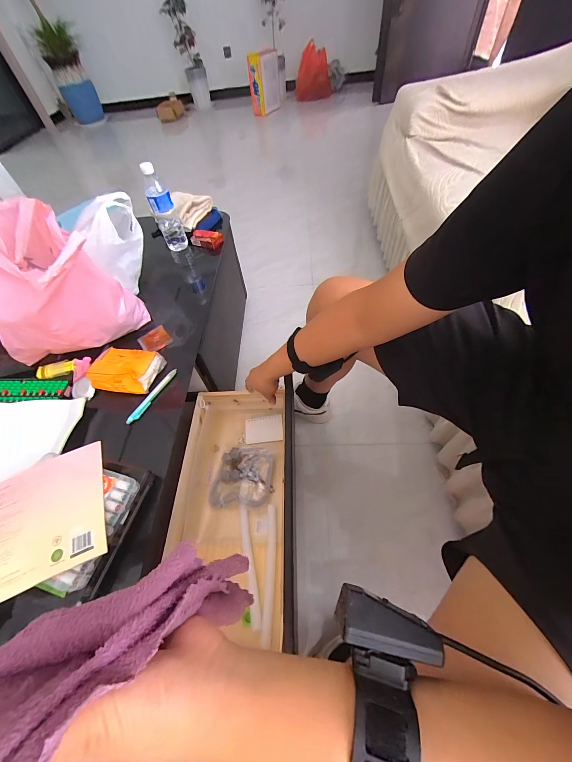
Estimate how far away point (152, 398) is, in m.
0.566
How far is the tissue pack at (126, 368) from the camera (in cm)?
58.5
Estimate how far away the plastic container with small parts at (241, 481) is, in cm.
69.4
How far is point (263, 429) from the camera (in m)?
0.773
